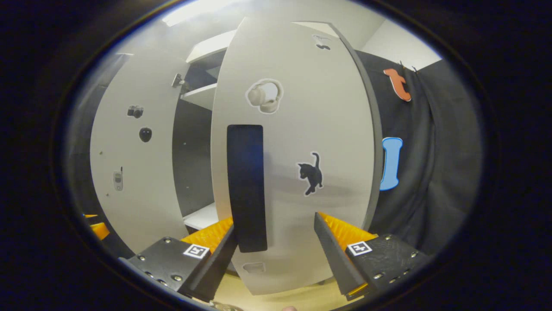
<question>Roughly how far is the surface at x=377, y=223 from the surface at x=285, y=70 in the actual scene?
A: 36.1 inches
B: 24.4 inches
C: 16.5 inches
D: 11.2 inches</question>
<answer>A</answer>
<question>Roughly how far is the surface at x=376, y=185 from the surface at x=231, y=236 in the actual scene?
A: 9.7 inches
B: 4.5 inches</question>
<answer>A</answer>
<question>Roughly how far is the surface at x=334, y=125 from the surface at x=378, y=162 in the actual scene?
A: 33.8 inches
B: 4.6 inches
C: 17.4 inches
D: 8.9 inches</question>
<answer>B</answer>
